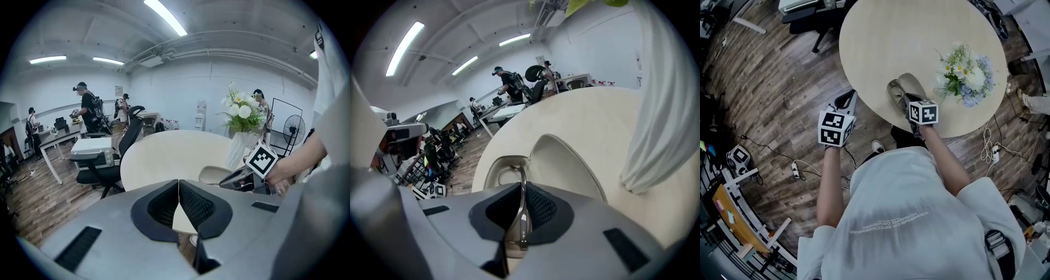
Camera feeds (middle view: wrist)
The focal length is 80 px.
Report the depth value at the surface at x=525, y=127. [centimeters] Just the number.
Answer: 36
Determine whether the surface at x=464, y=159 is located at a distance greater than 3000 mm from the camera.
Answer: No.
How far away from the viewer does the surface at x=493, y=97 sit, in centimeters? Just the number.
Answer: 370
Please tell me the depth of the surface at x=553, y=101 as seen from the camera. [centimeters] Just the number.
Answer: 51
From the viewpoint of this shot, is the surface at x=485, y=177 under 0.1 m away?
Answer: No.
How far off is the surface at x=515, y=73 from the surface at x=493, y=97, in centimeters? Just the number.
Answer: 279
